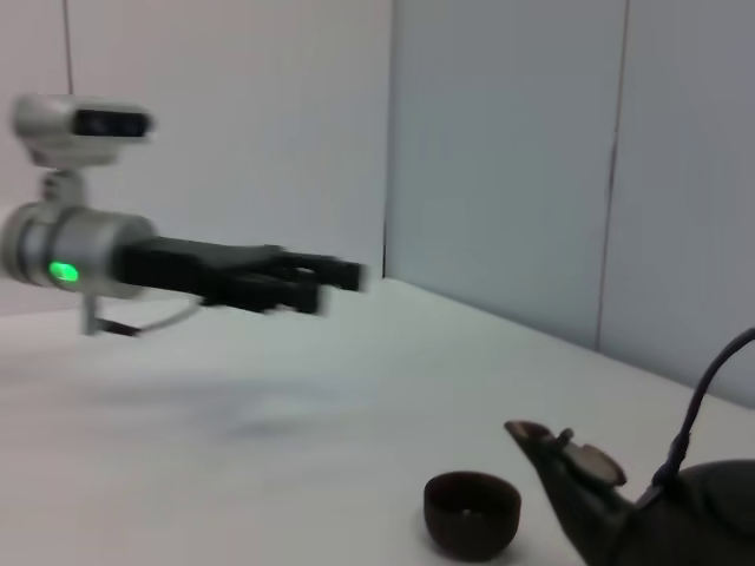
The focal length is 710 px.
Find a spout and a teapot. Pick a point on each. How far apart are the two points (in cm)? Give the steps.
Spout: pixel (580, 476), depth ~ 27.9 cm
Teapot: pixel (693, 519), depth ~ 24.9 cm
Offset across the image ~ 3.1 cm
Depth offset = 27.9 - 24.9 = 3.0 cm
Distance = sqrt(offset across the image**2 + depth offset**2) = sqrt(3.1**2 + 3.0**2) = 4.3 cm
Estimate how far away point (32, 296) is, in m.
0.794
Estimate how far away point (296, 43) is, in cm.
88.6
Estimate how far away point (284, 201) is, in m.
0.928
